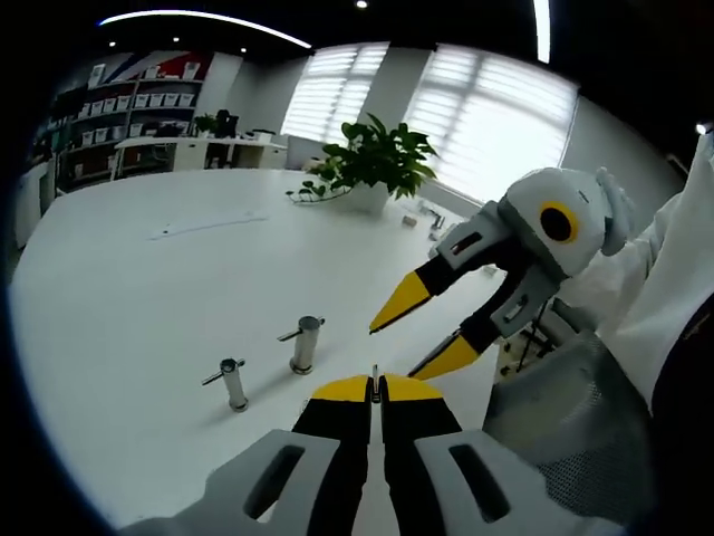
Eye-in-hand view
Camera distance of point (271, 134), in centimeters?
291.8 cm
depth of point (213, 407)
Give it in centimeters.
14.9 cm
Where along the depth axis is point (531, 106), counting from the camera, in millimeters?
1494 mm
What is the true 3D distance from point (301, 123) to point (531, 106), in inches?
126.4 in
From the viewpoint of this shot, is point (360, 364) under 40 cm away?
Yes
